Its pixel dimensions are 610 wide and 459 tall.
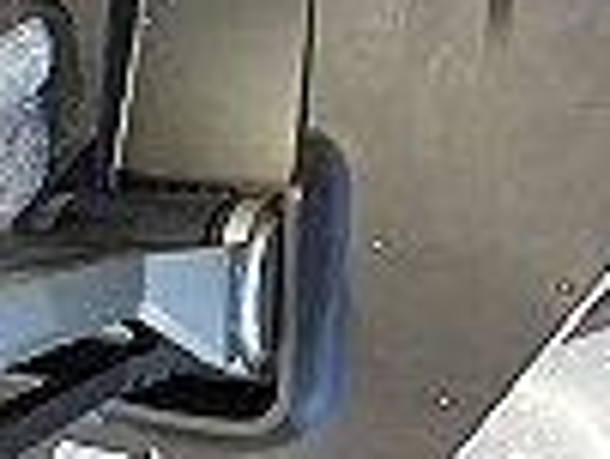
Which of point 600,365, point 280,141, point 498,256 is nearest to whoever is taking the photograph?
point 498,256

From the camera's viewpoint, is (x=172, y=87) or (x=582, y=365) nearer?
(x=172, y=87)

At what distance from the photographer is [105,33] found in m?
0.474

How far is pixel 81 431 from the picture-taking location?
1.499 ft

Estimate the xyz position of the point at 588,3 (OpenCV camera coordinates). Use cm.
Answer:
(18.3, -14.8, 37.2)

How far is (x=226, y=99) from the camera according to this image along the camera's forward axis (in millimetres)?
470

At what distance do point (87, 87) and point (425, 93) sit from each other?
291 millimetres

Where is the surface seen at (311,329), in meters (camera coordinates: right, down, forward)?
(0.003, 0.069, 0.383)

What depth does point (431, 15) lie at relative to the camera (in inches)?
15.57

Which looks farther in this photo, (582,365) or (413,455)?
(582,365)

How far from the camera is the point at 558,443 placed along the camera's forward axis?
0.667 m

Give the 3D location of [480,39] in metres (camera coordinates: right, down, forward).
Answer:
(0.120, -0.132, 0.388)

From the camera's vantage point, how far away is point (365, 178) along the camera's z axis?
0.397 m

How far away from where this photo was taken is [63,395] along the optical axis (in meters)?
0.231

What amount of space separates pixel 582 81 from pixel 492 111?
2.23 inches

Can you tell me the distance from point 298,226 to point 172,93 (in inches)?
8.10

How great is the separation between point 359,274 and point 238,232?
0.102 metres

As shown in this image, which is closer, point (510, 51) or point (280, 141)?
point (510, 51)

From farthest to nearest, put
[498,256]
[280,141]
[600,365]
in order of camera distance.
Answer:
[600,365]
[280,141]
[498,256]

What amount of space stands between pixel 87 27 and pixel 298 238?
29.0 centimetres

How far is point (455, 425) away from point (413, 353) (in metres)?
0.053

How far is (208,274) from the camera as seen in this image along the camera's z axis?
0.311 metres

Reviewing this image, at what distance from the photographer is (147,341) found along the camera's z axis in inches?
11.62
